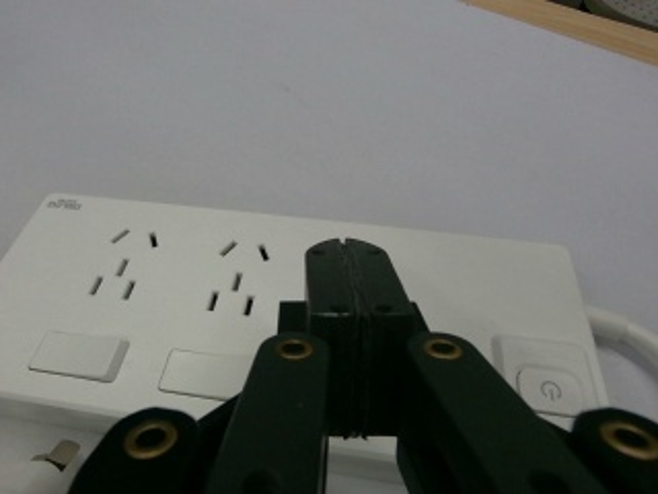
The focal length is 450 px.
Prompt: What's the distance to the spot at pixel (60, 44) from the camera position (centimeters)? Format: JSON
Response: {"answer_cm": 30.6}

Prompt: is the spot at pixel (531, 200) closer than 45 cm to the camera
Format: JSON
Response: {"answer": true}

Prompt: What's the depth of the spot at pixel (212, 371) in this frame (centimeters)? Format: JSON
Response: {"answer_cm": 13.6}

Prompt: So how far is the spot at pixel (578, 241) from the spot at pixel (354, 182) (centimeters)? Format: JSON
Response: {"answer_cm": 10.4}

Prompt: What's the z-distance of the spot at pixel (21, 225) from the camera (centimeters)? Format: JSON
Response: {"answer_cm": 20.1}

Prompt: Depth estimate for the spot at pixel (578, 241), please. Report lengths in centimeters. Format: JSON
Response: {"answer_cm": 20.3}

